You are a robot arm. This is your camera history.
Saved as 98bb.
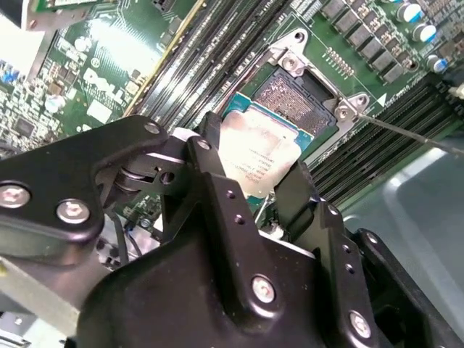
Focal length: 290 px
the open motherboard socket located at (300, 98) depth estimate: 17.6 cm.
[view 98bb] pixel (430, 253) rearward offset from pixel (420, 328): 7.5 cm.
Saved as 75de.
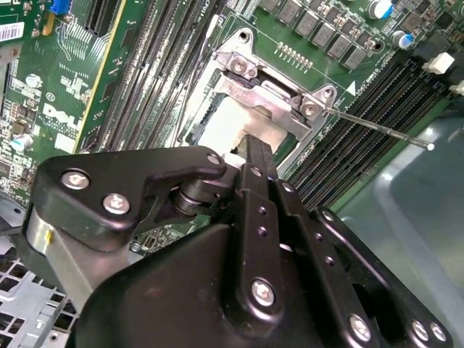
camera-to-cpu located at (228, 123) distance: 16.7 cm.
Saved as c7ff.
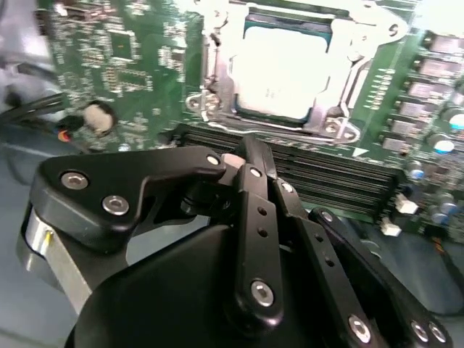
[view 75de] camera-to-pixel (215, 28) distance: 14.7 cm.
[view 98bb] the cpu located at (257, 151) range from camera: 14.8 cm.
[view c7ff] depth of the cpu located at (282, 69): 14.6 cm.
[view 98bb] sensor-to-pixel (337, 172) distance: 20.6 cm.
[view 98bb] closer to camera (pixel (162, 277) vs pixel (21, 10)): Pixel (162, 277).
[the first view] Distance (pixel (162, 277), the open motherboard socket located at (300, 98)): 14.4 cm.
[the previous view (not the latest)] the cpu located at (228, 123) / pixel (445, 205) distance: 12.0 cm.
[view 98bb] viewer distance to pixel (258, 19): 15.5 cm.
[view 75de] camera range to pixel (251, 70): 15.6 cm.
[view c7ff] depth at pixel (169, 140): 17.8 cm.
